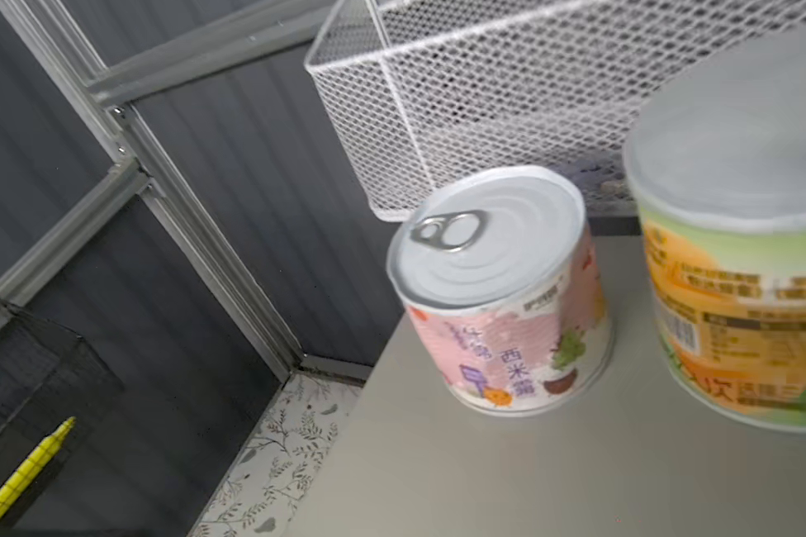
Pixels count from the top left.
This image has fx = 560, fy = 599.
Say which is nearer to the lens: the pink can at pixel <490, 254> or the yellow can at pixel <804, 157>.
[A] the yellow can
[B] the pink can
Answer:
[A]
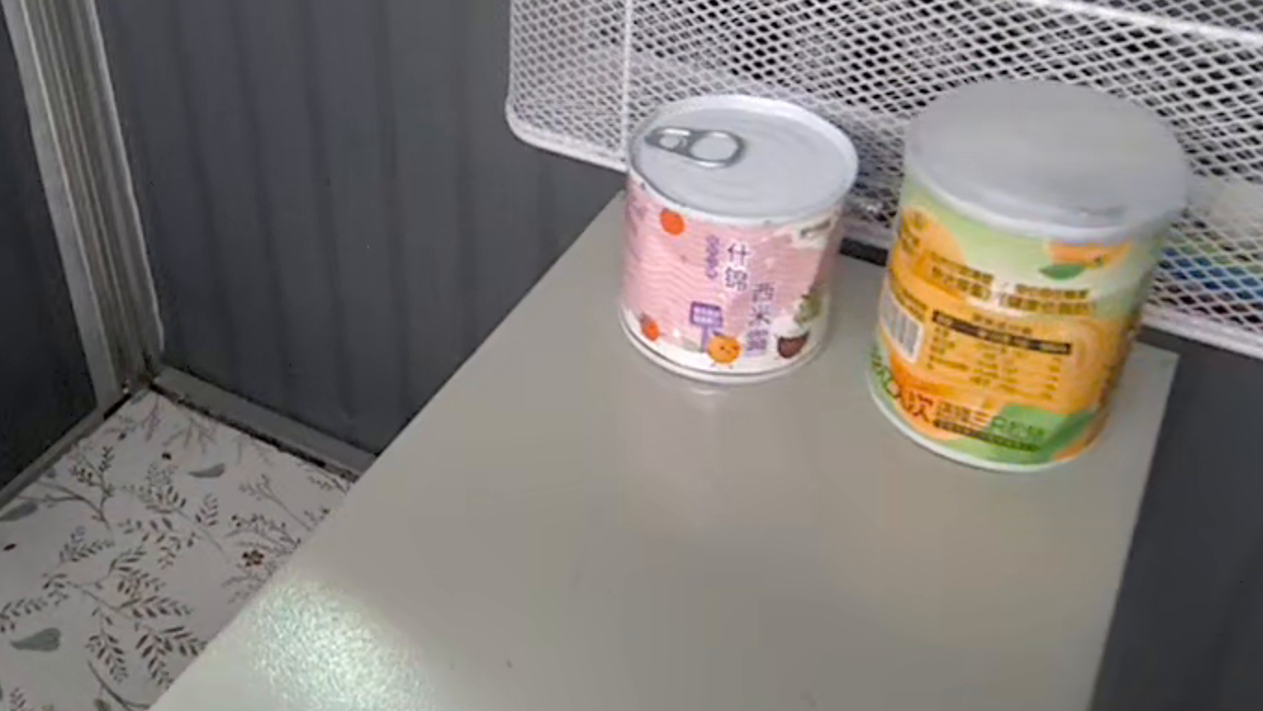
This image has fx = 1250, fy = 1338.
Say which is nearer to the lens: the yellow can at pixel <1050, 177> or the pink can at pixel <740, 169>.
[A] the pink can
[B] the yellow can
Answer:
[B]
